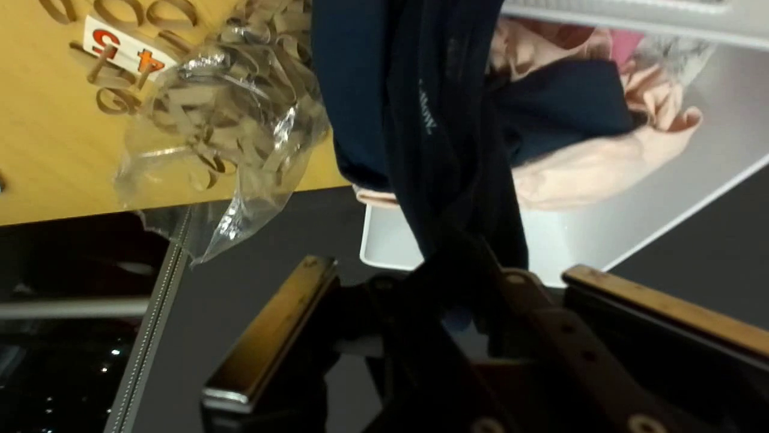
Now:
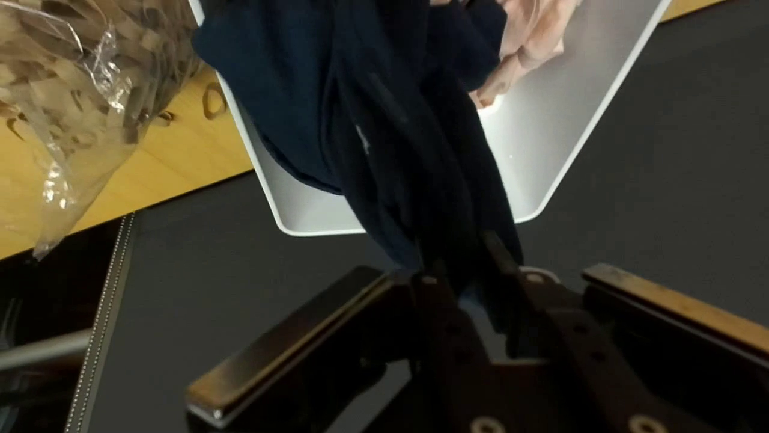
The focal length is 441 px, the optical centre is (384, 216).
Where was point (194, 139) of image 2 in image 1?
hidden
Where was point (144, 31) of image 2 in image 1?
[313, 103]
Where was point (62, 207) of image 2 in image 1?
[231, 237]
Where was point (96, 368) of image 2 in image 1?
[155, 341]
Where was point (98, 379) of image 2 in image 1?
[156, 351]
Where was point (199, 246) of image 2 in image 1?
[262, 246]
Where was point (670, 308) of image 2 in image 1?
on the gripper
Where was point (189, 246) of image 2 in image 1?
[252, 244]
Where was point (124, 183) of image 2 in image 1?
hidden
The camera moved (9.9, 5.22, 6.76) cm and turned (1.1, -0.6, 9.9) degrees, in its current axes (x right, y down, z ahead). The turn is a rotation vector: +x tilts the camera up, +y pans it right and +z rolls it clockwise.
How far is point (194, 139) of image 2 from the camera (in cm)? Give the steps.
Same point in image 1: hidden, so can't triangulate
Depth by eye ~ 58.6 cm
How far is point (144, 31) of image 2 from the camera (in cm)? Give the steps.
Same point in image 1: (313, 103)
Lens distortion: small
Without the rotation = (313, 103) rotated by (-1.1, 0.6, -9.9) degrees = (300, 126)
Disparity in x = 300 - 144 = 156 px
Pixels from centre = 300 - 384 = -84 px
Depth = (focal length * move right - pixels from centre * move ahead) / disparity = (441 * 9.9 - (-84) * 6.76) / 156 = (4365.9 - (-567.84)) / 156 = 4933.74 / 156 = 31.6 cm
